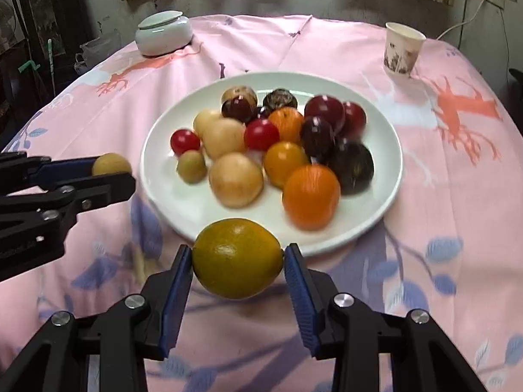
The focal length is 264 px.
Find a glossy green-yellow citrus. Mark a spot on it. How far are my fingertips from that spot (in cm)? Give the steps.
Where the fingertips would meet: at (243, 257), depth ~ 12.9 cm
Glossy green-yellow citrus: at (238, 258), depth ~ 10.8 cm
Forward = object depth - fingertip depth = 10.8 - 12.9 = -2.1 cm
Right of the fingertips ~ -0.2 cm
Down from the fingertips ~ -0.5 cm
Straight-line distance = sqrt(forward**2 + right**2 + down**2) = sqrt((-2.1)**2 + (-0.2)**2 + (-0.5)**2) = 2.2 cm
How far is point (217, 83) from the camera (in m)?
0.321
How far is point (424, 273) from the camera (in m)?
0.161
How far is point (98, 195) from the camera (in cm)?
12.3
